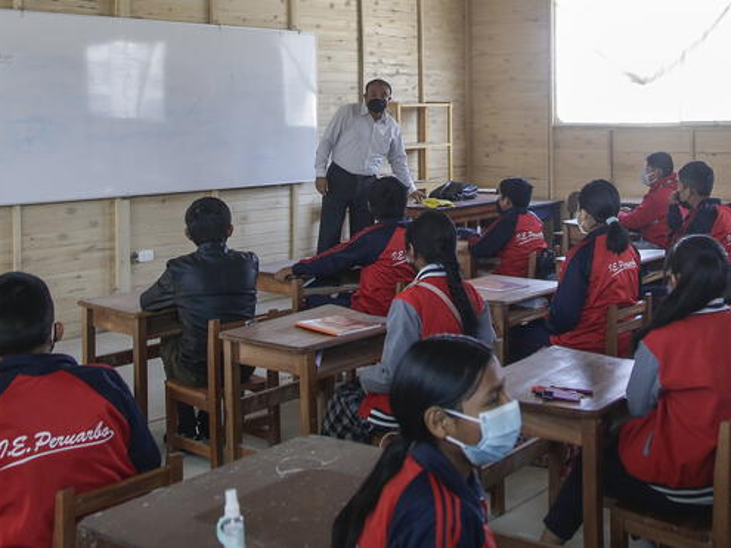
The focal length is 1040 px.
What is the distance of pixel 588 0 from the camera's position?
9274mm

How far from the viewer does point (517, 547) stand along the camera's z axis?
77.1 inches

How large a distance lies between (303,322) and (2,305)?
5.51 feet

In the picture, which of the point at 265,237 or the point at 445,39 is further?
the point at 445,39

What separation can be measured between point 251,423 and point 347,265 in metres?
0.86

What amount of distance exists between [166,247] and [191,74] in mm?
1237

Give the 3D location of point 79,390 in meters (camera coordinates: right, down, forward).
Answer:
(-0.62, 0.25, 2.22)

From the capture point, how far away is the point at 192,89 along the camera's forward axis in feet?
24.1

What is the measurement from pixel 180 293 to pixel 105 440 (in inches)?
80.4

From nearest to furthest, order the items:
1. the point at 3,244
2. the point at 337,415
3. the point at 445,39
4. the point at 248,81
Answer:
the point at 337,415, the point at 3,244, the point at 248,81, the point at 445,39

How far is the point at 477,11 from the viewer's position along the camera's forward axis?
9.89 m

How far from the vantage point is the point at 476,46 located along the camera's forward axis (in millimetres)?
9949

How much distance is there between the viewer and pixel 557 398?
2895 millimetres

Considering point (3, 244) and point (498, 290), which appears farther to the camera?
point (3, 244)

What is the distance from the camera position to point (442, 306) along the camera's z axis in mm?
3309

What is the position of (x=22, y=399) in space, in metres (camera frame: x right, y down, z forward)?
(-0.72, 0.27, 2.18)

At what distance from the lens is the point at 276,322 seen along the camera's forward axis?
399 cm

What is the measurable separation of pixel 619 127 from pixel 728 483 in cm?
700

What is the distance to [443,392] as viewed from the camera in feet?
5.97

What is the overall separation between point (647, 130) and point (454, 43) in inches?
79.2

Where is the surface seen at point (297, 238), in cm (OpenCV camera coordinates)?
(-55, -29, 844)

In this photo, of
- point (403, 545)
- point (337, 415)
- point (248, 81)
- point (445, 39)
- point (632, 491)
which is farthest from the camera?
point (445, 39)

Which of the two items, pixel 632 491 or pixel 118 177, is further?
pixel 118 177
